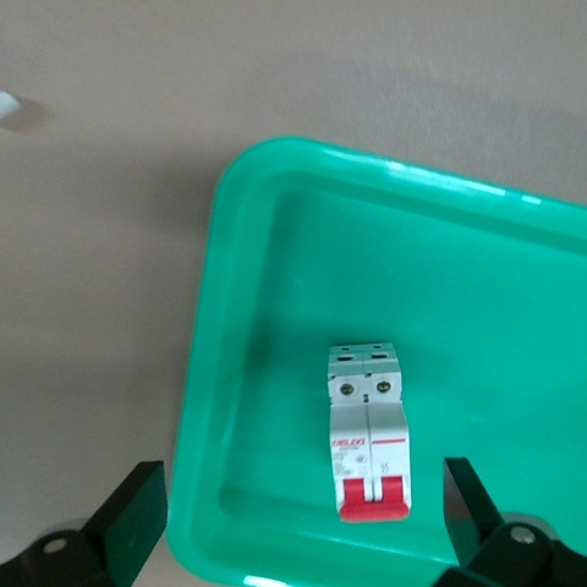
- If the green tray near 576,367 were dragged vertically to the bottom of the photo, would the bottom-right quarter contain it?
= yes
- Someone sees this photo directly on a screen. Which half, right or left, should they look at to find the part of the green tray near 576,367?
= right
